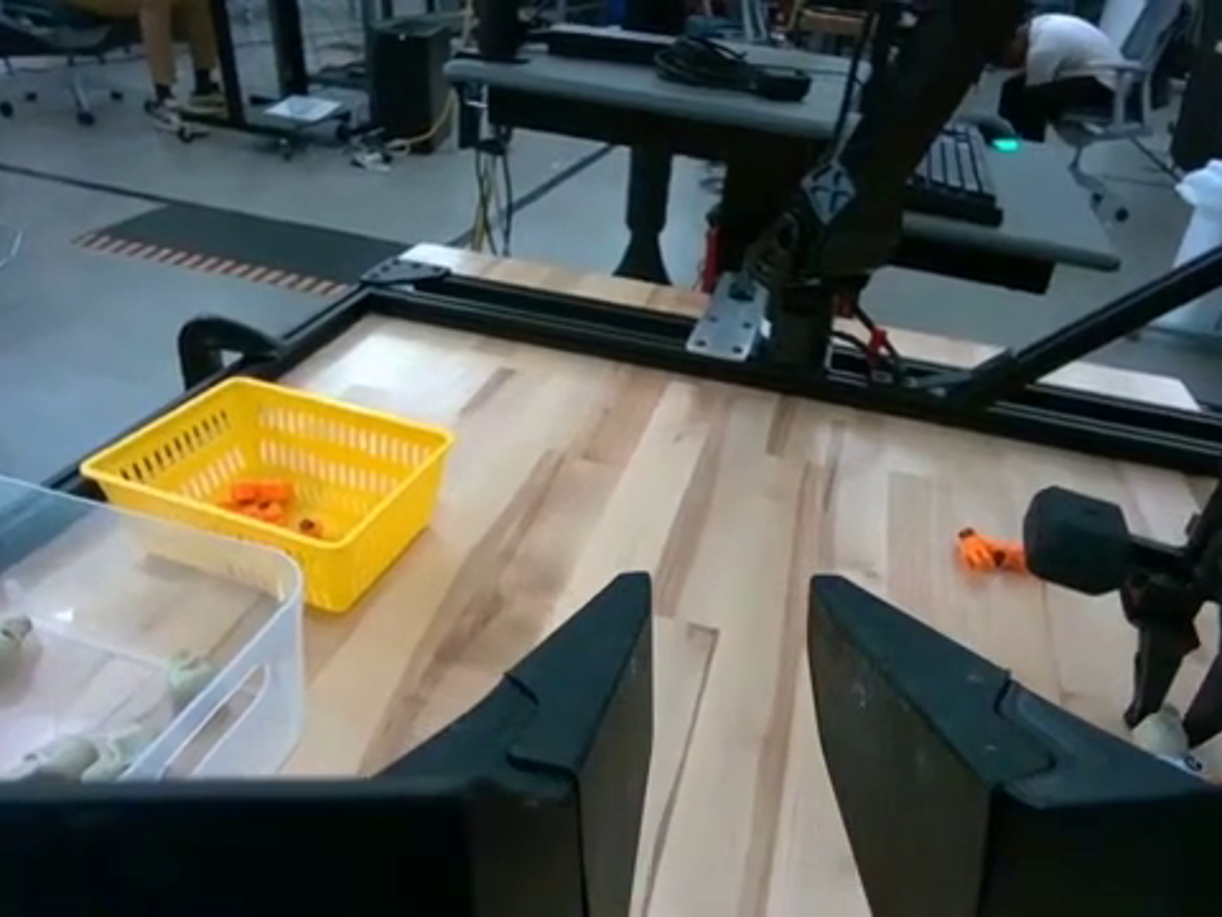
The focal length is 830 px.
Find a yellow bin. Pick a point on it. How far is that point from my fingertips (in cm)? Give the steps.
Where the fingertips would meet: pixel (735, 610), depth ~ 11.0 cm
Yellow bin: pixel (360, 457), depth ~ 48.3 cm
Ahead = object depth - fingertip depth = 48.3 - 11.0 = 37.3 cm
Right of the fingertips ~ -18.5 cm
Down from the fingertips ~ -2.4 cm
Straight-line distance = sqrt(ahead**2 + right**2 + down**2) = sqrt(37.3**2 + (-18.5)**2 + (-2.4)**2) = 41.7 cm
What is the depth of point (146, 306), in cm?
261.8
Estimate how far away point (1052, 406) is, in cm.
66.0
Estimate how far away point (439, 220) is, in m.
3.510
